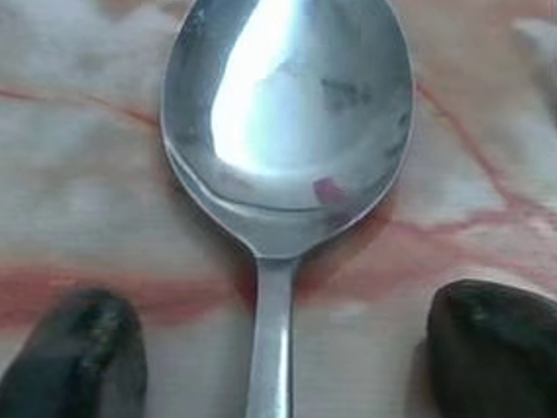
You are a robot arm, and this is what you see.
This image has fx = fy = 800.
1. distance from camera to the spoon seen at x=287, y=99? Use centimeters.
Approx. 12.1cm
2. distance from camera to the point at x=487, y=87? Use centimeters.
Approx. 14.5cm
3. distance from camera to the point at x=416, y=242? Use centimeters.
Approx. 12.0cm
4. distance from camera to the point at x=424, y=46? Use centimeters.
Approx. 15.3cm
5. distance from camera to the point at x=369, y=14? Use centimeters.
Approx. 13.0cm
